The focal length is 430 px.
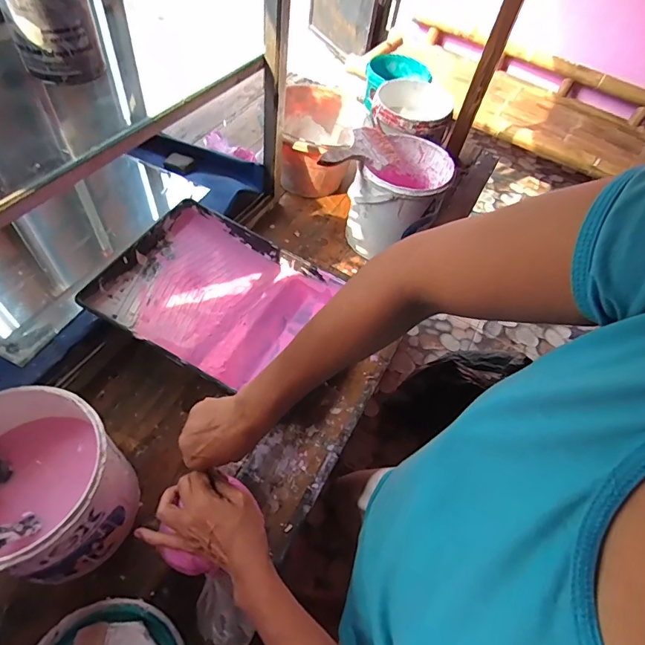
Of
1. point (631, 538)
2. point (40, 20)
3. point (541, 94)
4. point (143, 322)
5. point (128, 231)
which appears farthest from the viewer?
point (541, 94)

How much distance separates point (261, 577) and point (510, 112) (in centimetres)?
244.1

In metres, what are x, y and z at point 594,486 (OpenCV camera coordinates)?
(0.117, 0.070, 0.182)

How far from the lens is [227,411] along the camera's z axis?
428 millimetres

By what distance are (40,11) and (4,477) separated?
0.55 meters

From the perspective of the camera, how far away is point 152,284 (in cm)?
71.2

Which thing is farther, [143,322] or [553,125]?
[553,125]

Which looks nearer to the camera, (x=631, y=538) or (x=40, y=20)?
(x=631, y=538)

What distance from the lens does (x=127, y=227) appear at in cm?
125.5

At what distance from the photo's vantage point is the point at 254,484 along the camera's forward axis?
61.8 cm

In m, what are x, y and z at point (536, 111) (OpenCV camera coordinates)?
(1.140, -1.128, 2.269)

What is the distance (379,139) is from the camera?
811mm

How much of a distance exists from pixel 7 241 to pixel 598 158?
231.1 centimetres

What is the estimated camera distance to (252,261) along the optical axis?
0.79 metres

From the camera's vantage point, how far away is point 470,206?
1.09 m

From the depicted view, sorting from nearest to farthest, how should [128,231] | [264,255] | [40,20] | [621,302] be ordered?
[621,302]
[40,20]
[264,255]
[128,231]

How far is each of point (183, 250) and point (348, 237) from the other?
13.85 inches

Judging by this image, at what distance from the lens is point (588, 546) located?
0.18 m

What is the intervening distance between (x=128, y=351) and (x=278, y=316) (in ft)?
0.83

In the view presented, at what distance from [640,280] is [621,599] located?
0.438ft

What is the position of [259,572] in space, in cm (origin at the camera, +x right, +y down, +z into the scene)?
(-6.0, 23.8, 40.4)

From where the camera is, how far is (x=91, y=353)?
654mm

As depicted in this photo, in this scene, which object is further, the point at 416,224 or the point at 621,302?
the point at 416,224
